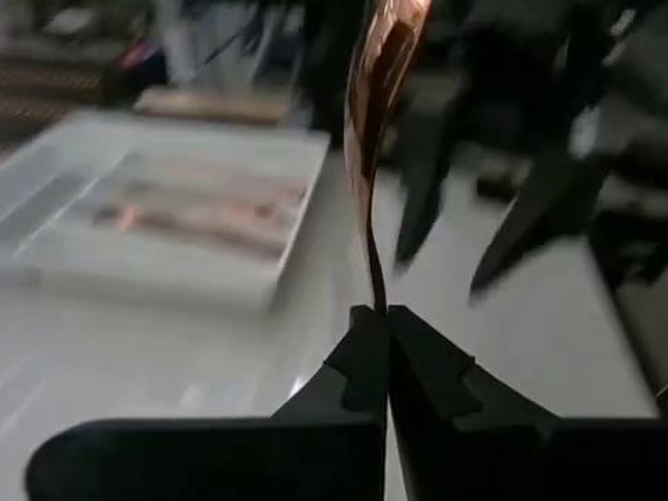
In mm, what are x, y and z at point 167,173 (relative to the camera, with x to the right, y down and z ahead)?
(-214, -100, 588)

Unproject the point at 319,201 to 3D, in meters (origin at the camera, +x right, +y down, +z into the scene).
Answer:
(-0.019, -0.067, 0.612)

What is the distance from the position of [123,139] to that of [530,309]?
577mm

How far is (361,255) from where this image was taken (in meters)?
0.52

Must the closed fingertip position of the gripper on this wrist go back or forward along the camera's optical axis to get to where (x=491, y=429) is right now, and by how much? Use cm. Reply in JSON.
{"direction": "back", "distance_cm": 5.5}

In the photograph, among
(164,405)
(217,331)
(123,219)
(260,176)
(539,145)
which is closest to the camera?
(539,145)

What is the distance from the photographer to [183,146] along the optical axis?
2.088 ft

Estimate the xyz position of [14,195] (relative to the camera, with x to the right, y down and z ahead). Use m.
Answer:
(-0.398, -0.069, 0.570)

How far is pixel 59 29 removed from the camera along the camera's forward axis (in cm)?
375.6

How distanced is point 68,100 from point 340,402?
11.494 ft

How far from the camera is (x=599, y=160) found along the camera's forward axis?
19.2 centimetres

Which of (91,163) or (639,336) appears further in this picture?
(91,163)

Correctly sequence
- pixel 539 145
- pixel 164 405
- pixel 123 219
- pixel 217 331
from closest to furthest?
1. pixel 539 145
2. pixel 164 405
3. pixel 217 331
4. pixel 123 219

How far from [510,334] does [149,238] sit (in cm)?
38.4

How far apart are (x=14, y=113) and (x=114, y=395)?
10.238 feet

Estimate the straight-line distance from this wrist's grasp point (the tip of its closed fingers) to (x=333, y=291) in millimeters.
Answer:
368

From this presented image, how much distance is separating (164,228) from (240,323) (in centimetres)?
15.9

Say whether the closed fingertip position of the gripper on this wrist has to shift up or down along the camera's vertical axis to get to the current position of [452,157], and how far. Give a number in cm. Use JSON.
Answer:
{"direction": "up", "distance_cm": 6.9}

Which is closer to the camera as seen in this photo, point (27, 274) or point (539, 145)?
point (539, 145)

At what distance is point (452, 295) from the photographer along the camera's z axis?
0.47 meters

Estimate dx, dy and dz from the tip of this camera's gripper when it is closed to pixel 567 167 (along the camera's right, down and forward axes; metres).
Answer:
(0.089, -0.057, 0.086)

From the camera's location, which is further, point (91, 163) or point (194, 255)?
point (91, 163)

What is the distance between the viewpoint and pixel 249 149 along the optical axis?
63.6 centimetres

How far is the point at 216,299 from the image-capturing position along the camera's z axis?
0.44 meters

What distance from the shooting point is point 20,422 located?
13.86 inches

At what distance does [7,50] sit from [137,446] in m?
4.73

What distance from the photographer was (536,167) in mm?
205
